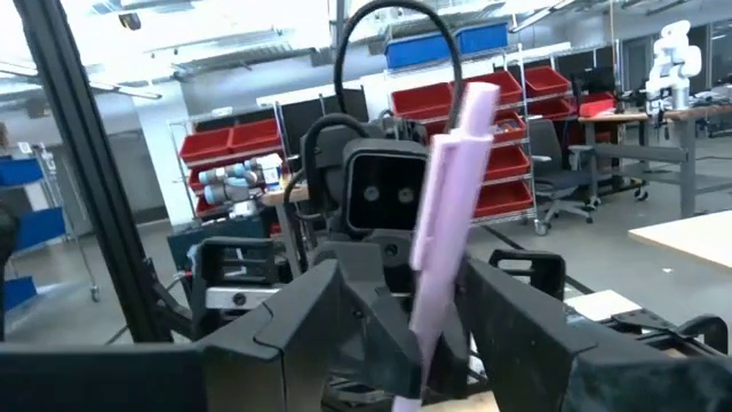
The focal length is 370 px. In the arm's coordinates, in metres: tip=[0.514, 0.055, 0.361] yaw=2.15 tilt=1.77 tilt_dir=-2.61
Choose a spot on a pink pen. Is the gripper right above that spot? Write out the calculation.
Pink pen: pixel (461, 148)
Going straight down, the gripper lands at: (415, 321)
Gap right in the image ≈ 0.022 m
Gap up in the image ≈ -0.011 m (as if seen from straight overhead; perspective puts the point's pixel above the landing spot)
Image right, in the arm's axes = (cos(yaw), sin(yaw)) = (cos(2.15), sin(2.15)) = (-0.547, 0.837)
Image up, in the arm's axes = (-sin(yaw), cos(yaw)) = (-0.837, -0.547)
Move = gap right · image right + gap up · image up = 0.022 · (-0.547, 0.837) + (-0.011) · (-0.837, -0.547) = (-0.003, 0.024) m
Goal = tip + move = (0.514, 0.055) + (-0.003, 0.024) = (0.511, 0.079) m
Distance to move = √((-0.003)² + 0.024²) = 0.024 m
Lined up (within 0.02 m)? 0.024 ≥ 0.02, so no
